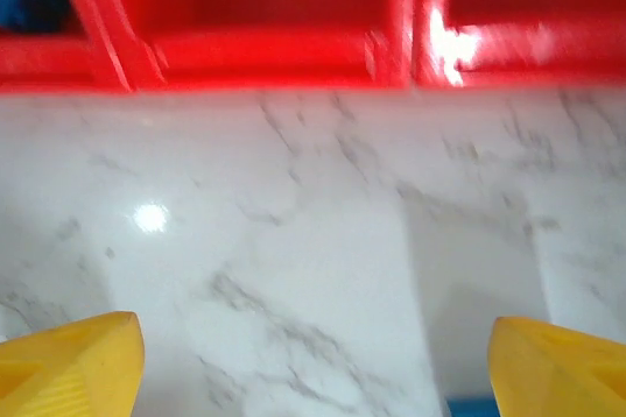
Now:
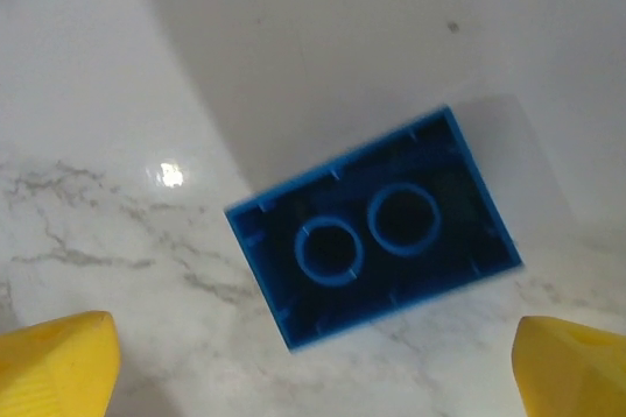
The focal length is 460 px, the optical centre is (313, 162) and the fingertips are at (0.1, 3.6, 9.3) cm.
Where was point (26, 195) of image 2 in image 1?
[282, 337]
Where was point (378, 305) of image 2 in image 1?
out of view
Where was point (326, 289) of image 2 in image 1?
out of view
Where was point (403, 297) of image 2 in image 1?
out of view
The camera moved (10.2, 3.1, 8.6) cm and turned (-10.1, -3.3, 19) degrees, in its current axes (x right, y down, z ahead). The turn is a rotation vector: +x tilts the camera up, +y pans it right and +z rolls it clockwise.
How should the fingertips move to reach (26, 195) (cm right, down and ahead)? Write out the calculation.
In image 1: (282, 337)
Lens distortion: small
Without the rotation = (282, 337) rotated by (10.1, 3.3, -19) degrees = (352, 247)
Disparity in x = 352 − 26 = 326 px
Pixels from centre = 352 − 313 = 39 px
Depth = (focal length × move right − pixels from centre × move ahead) ÷ disparity = (460 × 10.2 − 39 × 8.6) ÷ 326 = (4692 − 335.4) ÷ 326 = 4356.6 ÷ 326 = 13.4 cm
Right of the camera = (x − centre x) × depth ÷ focal length = (26 − 313) × 13.4 ÷ 460 = -8.4 cm
Down from the camera = (y − centre y) × depth ÷ focal length = (195 − 162) × 13.4 ÷ 460 = 1.0 cm
From the fingertips = (right, down, depth) − fingertips = (-8.4, 1.0, 13.4) − (0.1, 3.6, 9.3) = (-8.5, -2.6, 4.1) cm
Is that point where the fingertips would close? no
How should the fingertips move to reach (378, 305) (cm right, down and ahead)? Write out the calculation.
In image 1: out of view, so can't triangulate
Depth by eye ≈ 8.9 cm
Right of the camera = (x − centre x) × depth ÷ focal length = (378 − 313) × 8.9 ÷ 460 = 1.3 cm
Down from the camera = (y − centre y) × depth ÷ focal length = (305 − 162) × 8.9 ÷ 460 = 2.8 cm
From the fingertips = (right, down, depth) − fingertips = (1.3, 2.8, 8.9) − (0.1, 3.6, 9.3) = (1.2, -0.8, -0.4) cm
Is that point where the fingertips would close? yes
